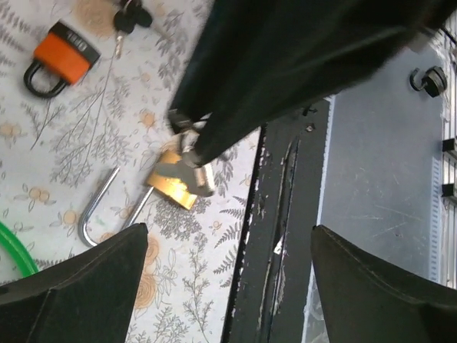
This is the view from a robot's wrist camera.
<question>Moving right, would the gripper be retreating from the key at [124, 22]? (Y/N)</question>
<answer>Y.</answer>
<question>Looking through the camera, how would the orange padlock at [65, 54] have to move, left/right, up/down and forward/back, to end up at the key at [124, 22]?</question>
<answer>1.5 inches to the right, 2.2 inches up and 2.2 inches forward.</answer>
